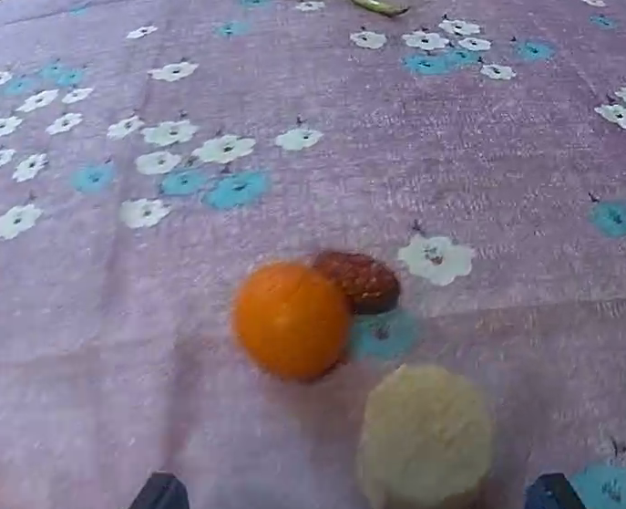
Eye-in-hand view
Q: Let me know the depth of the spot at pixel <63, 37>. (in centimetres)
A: Estimated at 36.8 cm.
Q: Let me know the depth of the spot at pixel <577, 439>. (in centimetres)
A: Estimated at 15.2 cm.
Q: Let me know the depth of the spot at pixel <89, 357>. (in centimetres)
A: Estimated at 17.9 cm.
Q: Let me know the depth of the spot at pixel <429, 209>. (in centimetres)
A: Estimated at 22.1 cm.
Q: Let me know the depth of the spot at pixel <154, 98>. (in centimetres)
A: Estimated at 29.2 cm.
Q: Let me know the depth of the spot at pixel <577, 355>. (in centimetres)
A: Estimated at 17.2 cm.
